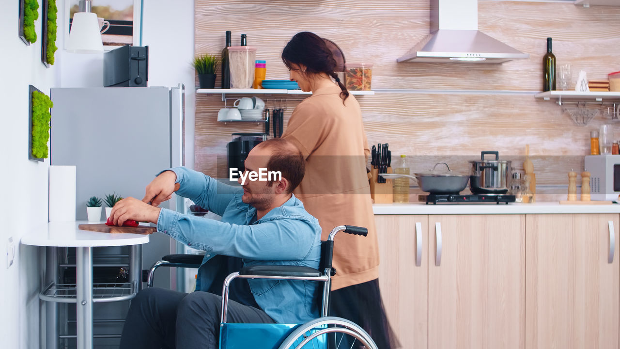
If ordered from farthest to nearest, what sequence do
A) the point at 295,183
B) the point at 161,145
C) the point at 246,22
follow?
the point at 246,22
the point at 161,145
the point at 295,183

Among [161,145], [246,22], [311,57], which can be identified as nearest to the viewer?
[311,57]

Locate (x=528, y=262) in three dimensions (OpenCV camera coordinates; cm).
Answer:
(116, 47, 280)

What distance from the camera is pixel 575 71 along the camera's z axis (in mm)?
3426

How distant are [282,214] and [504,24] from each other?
2.55 meters

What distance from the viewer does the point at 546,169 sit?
343 cm

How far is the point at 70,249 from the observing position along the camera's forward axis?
243cm

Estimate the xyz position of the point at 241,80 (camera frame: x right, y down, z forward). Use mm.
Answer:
(-393, -544, 3035)

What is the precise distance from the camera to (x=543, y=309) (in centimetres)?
280

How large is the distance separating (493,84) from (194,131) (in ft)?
6.31

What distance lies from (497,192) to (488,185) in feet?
0.20

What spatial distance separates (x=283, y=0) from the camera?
3279 mm

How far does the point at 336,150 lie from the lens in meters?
1.82

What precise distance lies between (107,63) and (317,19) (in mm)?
1290

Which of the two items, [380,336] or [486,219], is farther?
[486,219]

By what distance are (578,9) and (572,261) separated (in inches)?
67.1

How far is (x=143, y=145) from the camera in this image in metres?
2.48

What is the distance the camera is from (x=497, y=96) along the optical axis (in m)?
3.39

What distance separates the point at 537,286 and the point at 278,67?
1.94m

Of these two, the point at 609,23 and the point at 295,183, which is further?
the point at 609,23

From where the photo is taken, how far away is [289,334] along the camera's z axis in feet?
4.55

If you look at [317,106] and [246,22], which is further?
[246,22]

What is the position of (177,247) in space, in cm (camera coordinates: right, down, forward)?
(-62, 34, 244)
